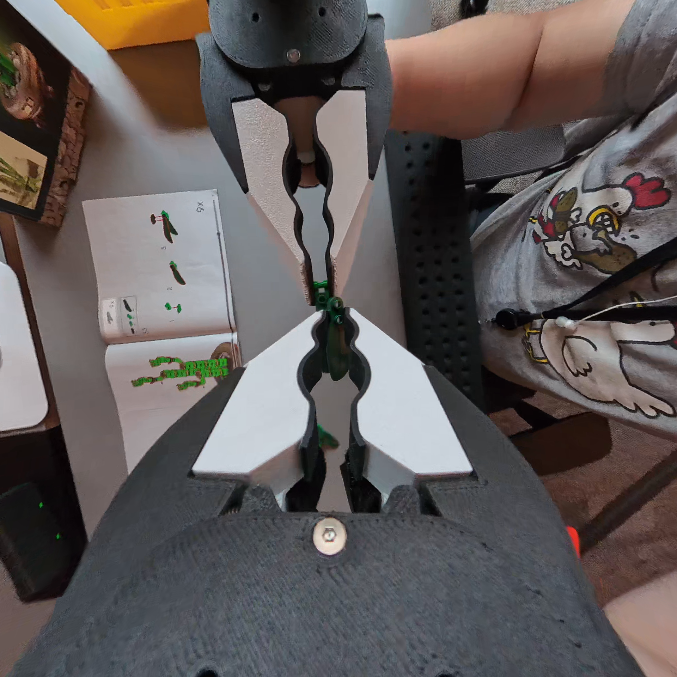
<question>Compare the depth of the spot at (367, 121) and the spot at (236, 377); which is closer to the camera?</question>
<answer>The spot at (236, 377).</answer>
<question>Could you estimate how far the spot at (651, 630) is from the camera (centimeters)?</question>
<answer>Around 63.3 cm.</answer>
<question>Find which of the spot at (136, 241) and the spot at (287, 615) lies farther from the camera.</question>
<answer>I'd go with the spot at (136, 241).</answer>
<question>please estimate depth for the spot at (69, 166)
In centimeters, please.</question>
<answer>About 35.9 cm from the camera.</answer>
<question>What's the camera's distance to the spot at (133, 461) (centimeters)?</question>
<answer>Maybe 40.6 cm.</answer>
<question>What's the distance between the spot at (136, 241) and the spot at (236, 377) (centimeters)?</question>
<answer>My estimate is 40.1 cm.</answer>
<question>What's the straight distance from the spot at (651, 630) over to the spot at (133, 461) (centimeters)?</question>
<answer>Just about 112.2 cm.</answer>
